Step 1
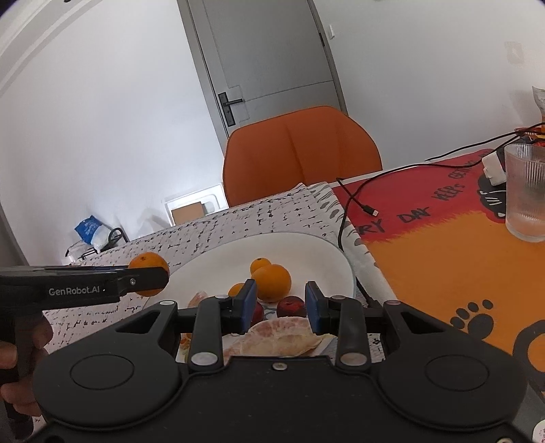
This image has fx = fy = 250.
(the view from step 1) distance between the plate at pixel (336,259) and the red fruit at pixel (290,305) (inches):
2.3
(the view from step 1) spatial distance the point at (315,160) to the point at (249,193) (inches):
9.2
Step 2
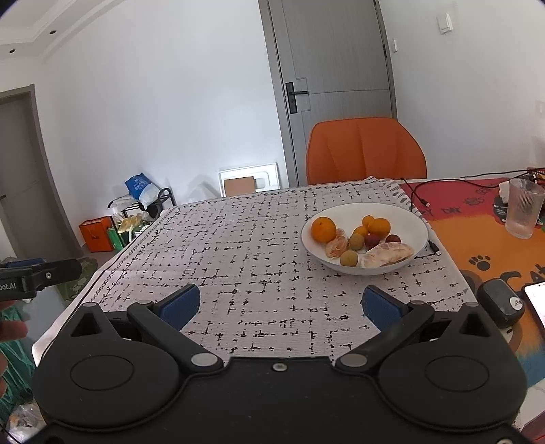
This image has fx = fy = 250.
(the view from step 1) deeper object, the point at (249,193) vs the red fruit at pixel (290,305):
point at (249,193)
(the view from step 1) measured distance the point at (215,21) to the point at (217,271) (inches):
69.1
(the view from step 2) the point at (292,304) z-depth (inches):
12.7
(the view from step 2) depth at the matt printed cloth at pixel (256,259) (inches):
17.1
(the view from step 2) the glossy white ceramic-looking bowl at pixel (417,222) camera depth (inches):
15.1
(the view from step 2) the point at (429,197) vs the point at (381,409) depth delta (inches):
19.9
